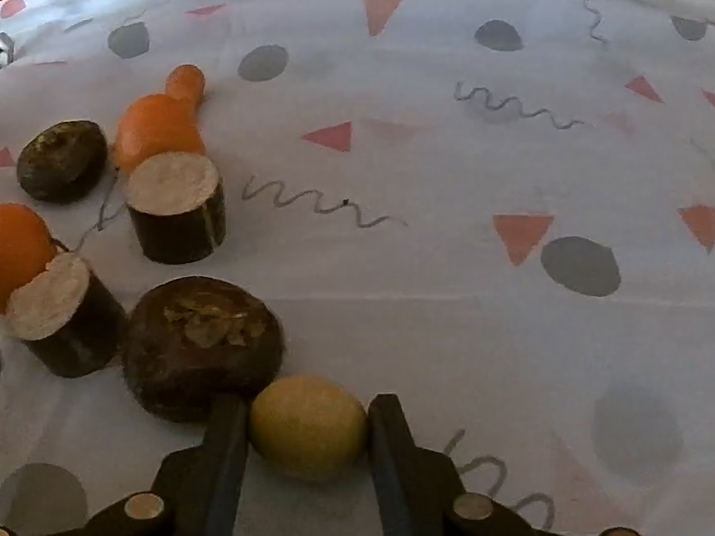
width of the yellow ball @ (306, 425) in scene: 27 millimetres
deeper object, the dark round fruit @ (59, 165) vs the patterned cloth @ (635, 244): the dark round fruit
